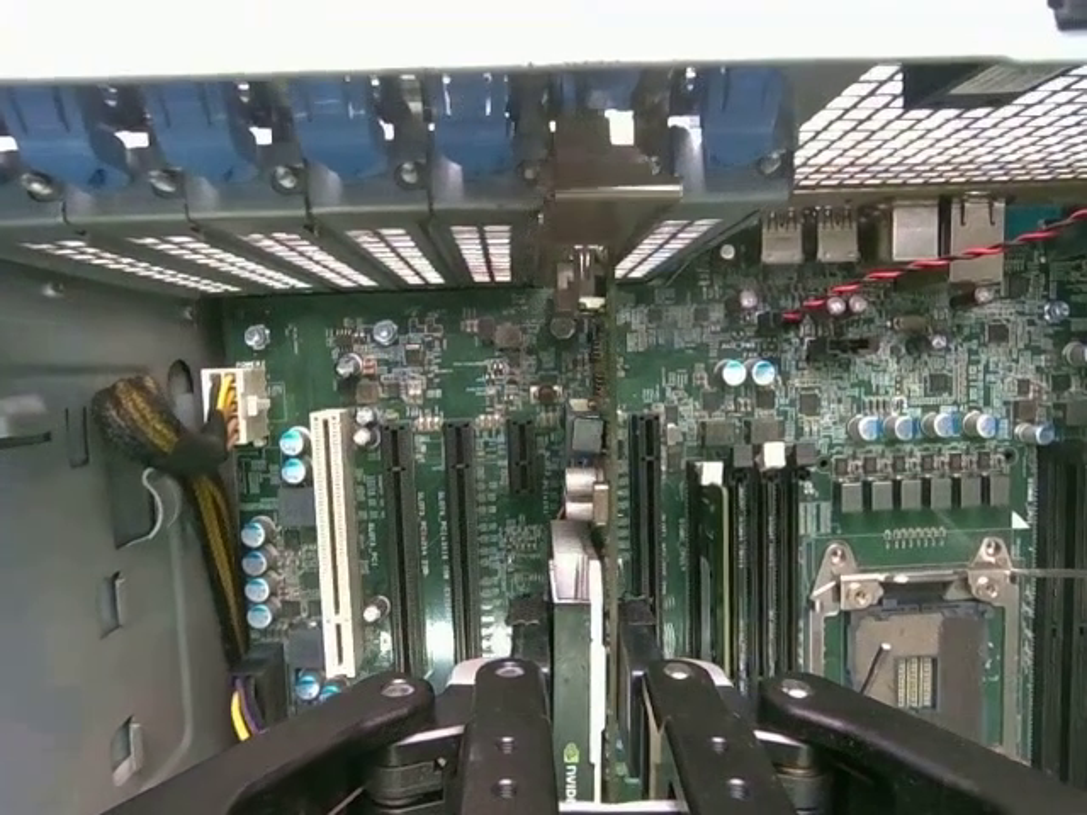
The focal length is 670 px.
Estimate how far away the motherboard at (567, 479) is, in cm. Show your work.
Actual size: about 27.8 cm
Endpoints: (236, 465), (1051, 501)
Size in pixels = sqrt((1051 - 236)^2 + (501 - 465)^2) = 816 px
Distance = focal length * actual size / size in pixels = 670 * 27.8 / 816 = 22.8 cm
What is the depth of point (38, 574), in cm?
14.0
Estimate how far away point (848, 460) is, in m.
0.228
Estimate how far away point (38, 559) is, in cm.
14.0
